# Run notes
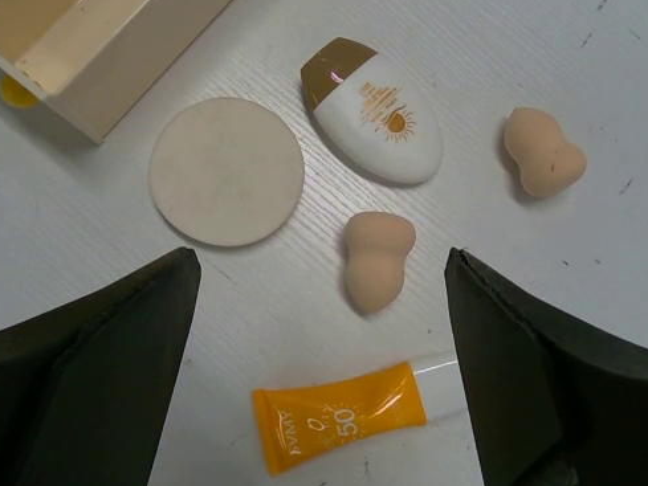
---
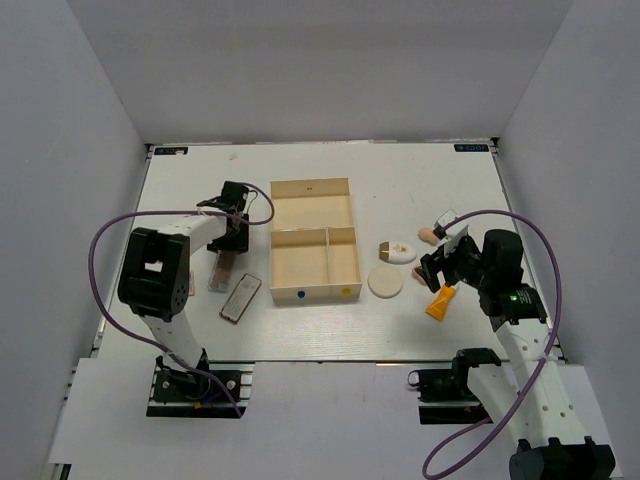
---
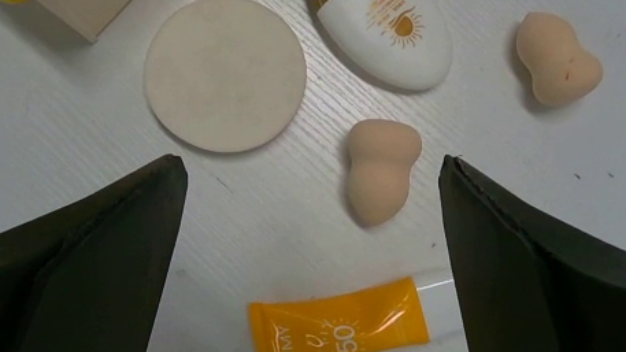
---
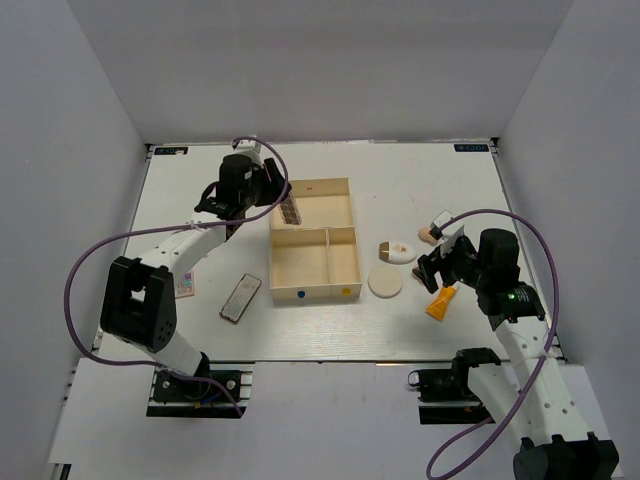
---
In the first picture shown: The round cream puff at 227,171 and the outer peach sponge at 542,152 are 18.3 cm apart.
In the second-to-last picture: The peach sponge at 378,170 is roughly 3.3 cm across.
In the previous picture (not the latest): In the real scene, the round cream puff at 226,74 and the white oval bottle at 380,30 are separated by 8.8 cm, point to point.
